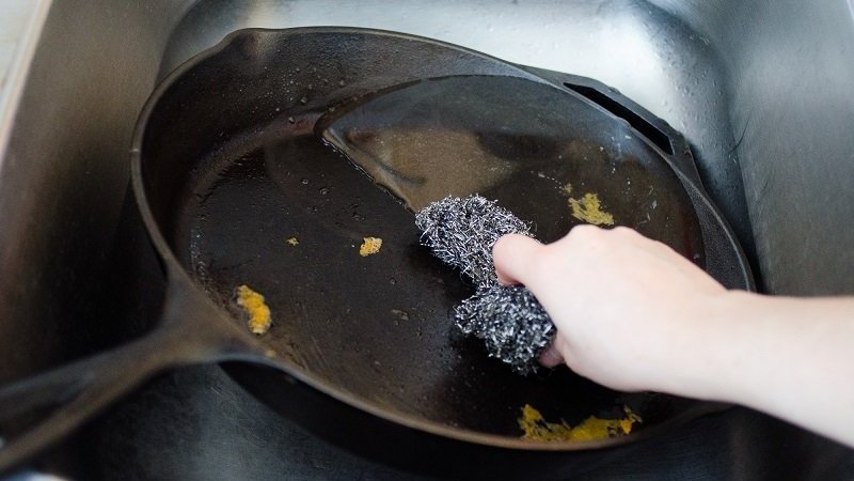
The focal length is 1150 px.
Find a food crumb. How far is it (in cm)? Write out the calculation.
Position in the image: (576, 432)
Opposite edges: (519, 427), (642, 421)
Size in pixels = sqrt((642 - 519)^2 + (427 - 421)^2) = 123 px
True size: about 5.8 cm
Depth = focal length * true size / size in pixels = 1150 * 5.8 / 123 = 54.2 cm
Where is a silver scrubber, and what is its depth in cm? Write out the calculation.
Position in the image: (490, 300)
Opposite edges: (447, 198), (533, 371)
Size in pixels = sqrt((533 - 447)^2 + (371 - 198)^2) = 193 px
True size: about 9.4 cm
Depth = focal length * true size / size in pixels = 1150 * 9.4 / 193 = 56.0 cm
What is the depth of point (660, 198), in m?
0.622
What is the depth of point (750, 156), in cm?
67.9
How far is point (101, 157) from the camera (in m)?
0.569
